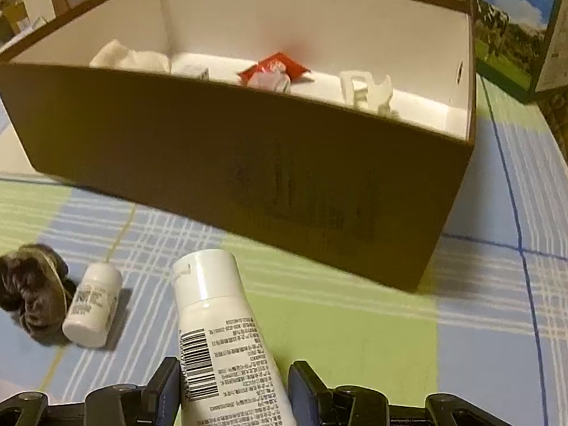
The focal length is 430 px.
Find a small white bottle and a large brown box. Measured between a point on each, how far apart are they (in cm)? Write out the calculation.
Small white bottle: at (94, 304), depth ~ 24.1 cm
Large brown box: at (352, 190), depth ~ 21.7 cm
Gap across the image ~ 15.6 cm
Depth gap = 24.1 - 21.7 = 2.4 cm
Straight-line distance = sqrt(gap across the image**2 + depth gap**2) = sqrt(15.6**2 + 2.4**2) = 15.8 cm
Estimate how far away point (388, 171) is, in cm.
19.7
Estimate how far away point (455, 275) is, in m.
0.265
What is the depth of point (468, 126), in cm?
17.9
